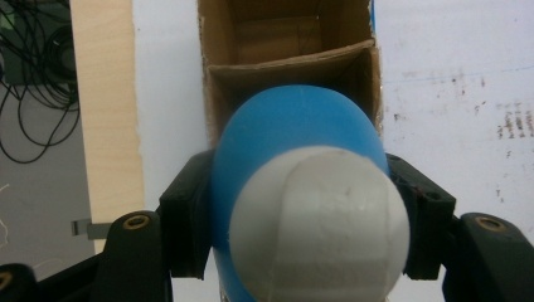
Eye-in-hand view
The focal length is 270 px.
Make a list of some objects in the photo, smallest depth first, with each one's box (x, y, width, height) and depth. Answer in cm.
1. cardboard box: [199, 0, 181, 146], 31.5 cm
2. black cable: [0, 0, 81, 164], 102.3 cm

